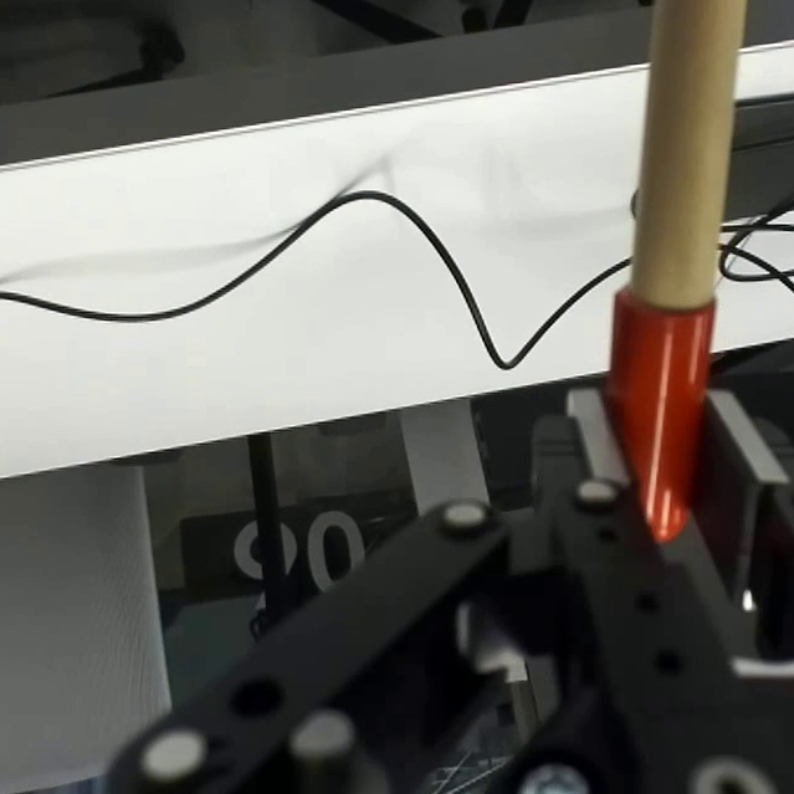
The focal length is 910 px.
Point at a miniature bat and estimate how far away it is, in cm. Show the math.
Pixel: (682, 223)
Opposite edges: (635, 211), (721, 222)
Apparent size = √((721 − 635)² + (222 − 211)²) = 87 px
True size ≈ 1.4 cm
Depth = focal length × true size / apparent size = 910 × 1.4 / 87 = 14.6 cm
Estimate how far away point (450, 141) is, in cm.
59.0
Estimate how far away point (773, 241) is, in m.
0.873
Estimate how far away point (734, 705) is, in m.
0.082
